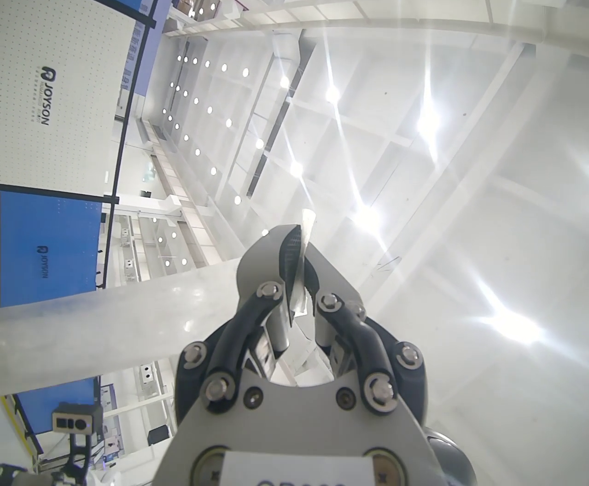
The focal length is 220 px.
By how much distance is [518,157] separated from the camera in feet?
13.347

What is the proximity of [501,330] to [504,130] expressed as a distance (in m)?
4.337

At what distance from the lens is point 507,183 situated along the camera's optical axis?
13.879 ft

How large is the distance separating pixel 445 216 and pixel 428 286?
173.9 cm

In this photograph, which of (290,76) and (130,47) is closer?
(130,47)

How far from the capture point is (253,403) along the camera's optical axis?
6.1cm

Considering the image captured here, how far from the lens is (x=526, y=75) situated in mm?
3795

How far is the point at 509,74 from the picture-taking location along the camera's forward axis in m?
3.992

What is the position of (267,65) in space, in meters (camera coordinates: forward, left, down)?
(7.895, 1.006, -6.538)

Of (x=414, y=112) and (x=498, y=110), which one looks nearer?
(x=498, y=110)

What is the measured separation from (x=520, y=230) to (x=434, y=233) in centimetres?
163.7

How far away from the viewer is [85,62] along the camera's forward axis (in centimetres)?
141.6

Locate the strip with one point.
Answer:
(116, 313)

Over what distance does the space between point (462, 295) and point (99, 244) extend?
6579 millimetres

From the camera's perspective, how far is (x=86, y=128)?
5.351 ft

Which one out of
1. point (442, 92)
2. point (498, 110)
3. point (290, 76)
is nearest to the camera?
point (498, 110)

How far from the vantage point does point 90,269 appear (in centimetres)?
224.6

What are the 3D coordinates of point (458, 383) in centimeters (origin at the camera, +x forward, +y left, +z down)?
(495.3, -395.6, 340.9)
